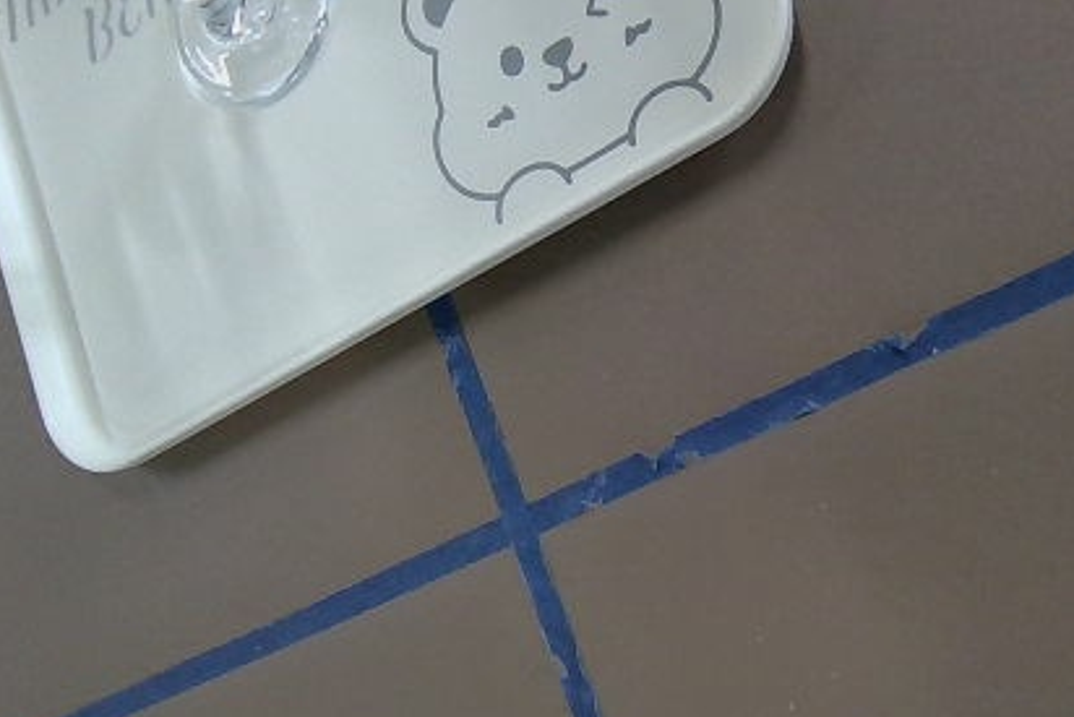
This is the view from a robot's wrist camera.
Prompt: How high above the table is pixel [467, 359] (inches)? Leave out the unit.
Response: 0.0

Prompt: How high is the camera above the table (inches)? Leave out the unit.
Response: 12.4

